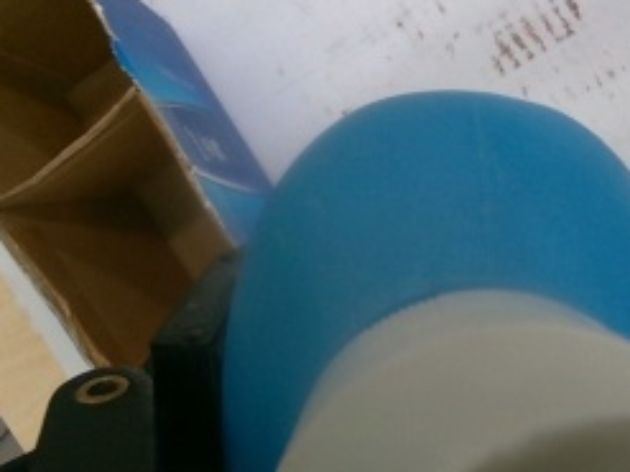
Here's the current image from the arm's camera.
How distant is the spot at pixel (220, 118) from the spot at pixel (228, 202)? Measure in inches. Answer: approximately 4.9 inches
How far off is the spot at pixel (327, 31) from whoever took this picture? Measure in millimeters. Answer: approximately 411 millimeters
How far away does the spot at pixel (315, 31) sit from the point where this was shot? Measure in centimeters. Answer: approximately 41.2 centimeters
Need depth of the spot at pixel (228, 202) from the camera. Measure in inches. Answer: approximately 11.4 inches
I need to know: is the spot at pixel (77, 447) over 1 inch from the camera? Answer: yes
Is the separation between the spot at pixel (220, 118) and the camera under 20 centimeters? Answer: no
